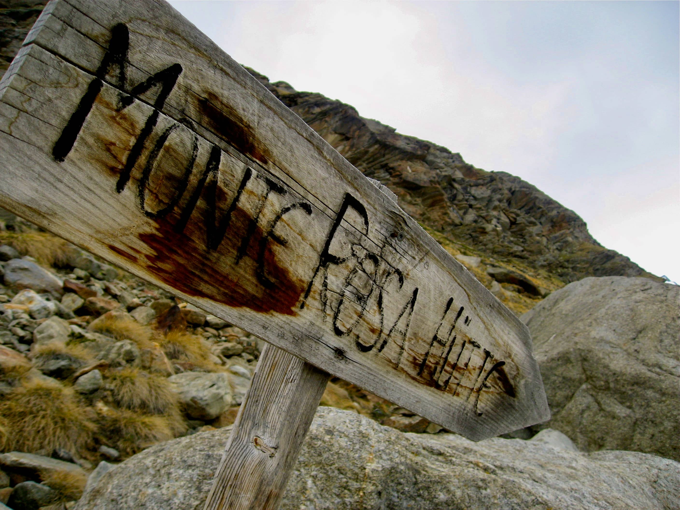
farther target (the gray rock at (202, 393), the yellow grass patch at (134, 430)): gray rock
the spot at (12, 187) camera range (inches): 27.1
camera-to-spot at (311, 384) distance (inches): 37.6
the spot at (412, 378) distance from viewpoint (inches): 39.6
straight-line distance the yellow grass patch at (134, 430) to the gray rock at (202, 393) (inches): 17.8
